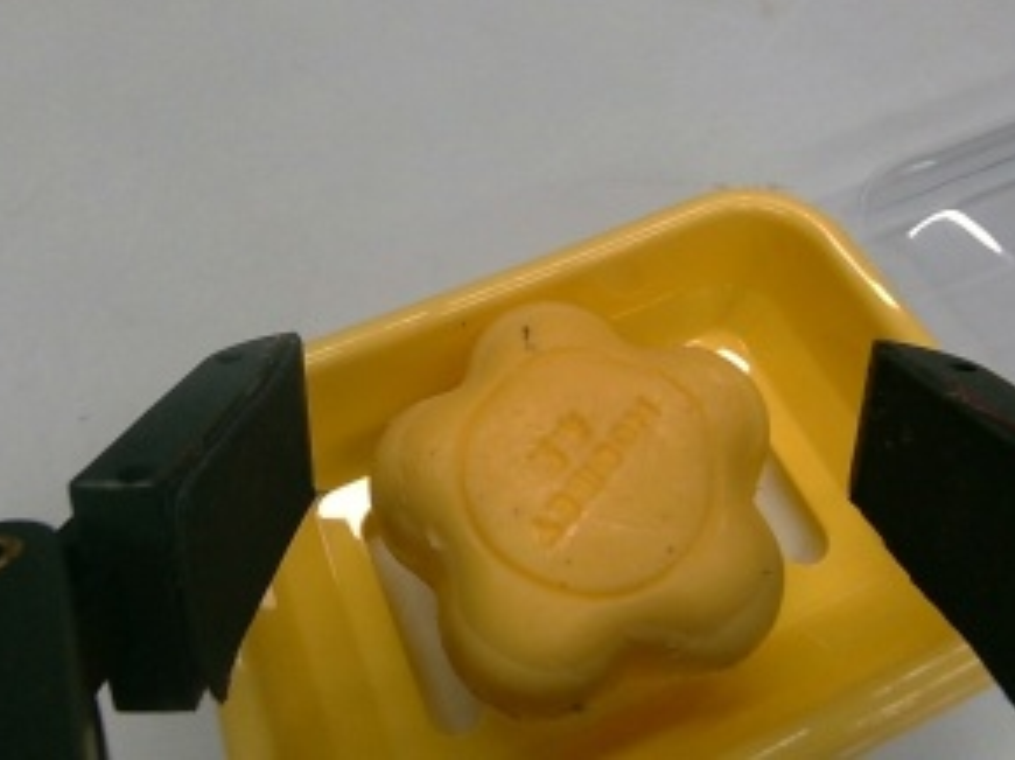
(1) How broad is the flower-shaped orange soap near (565, 474)? (Unit: inches)
Solution: 2.3 in
(2) distance camera the flower-shaped orange soap near (565, 474)
(Unit: inches)
Solution: 4.3 in
